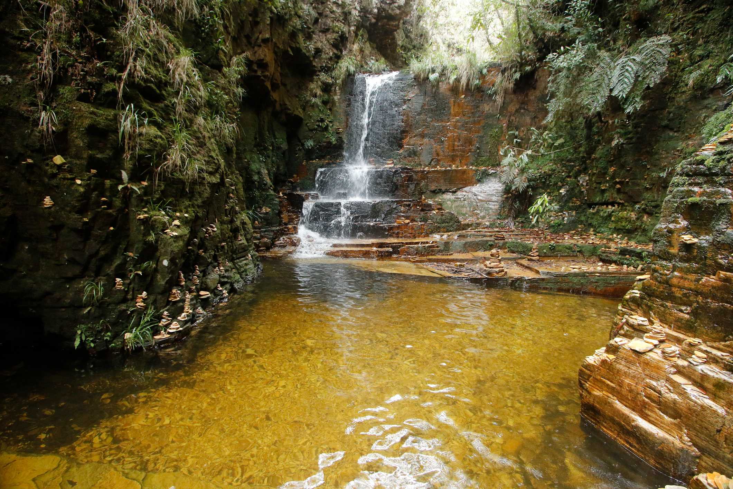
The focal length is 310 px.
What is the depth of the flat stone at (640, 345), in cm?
184.4
